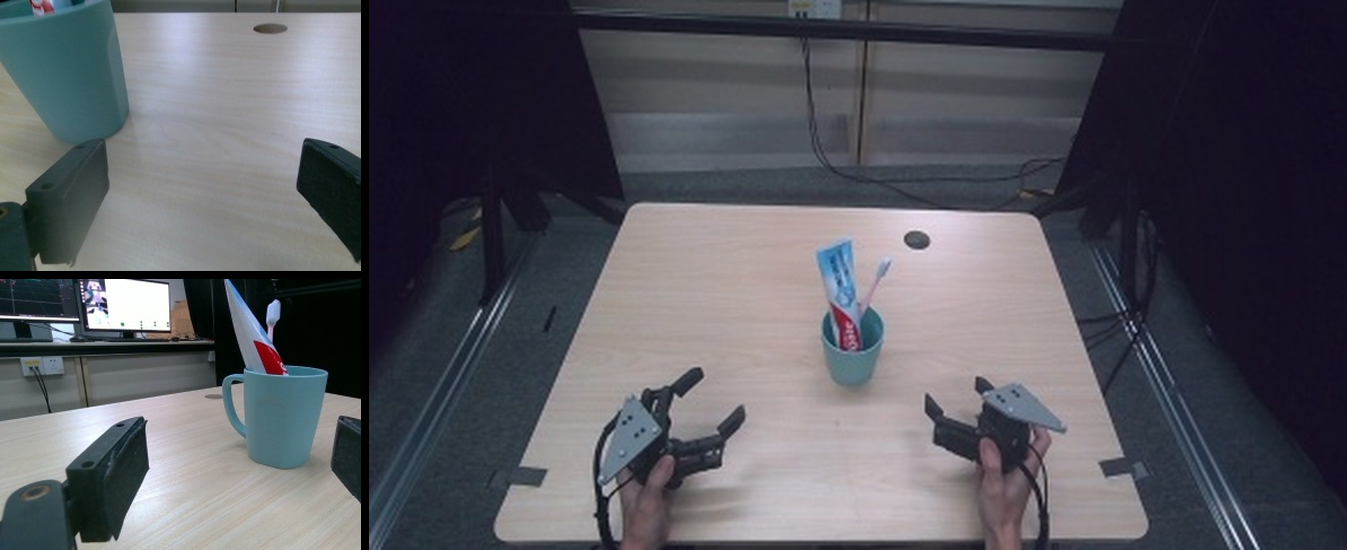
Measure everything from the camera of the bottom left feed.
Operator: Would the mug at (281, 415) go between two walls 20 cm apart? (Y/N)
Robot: Y
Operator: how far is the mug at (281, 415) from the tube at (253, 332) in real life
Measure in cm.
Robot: 9.3
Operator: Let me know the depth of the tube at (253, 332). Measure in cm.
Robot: 26.1
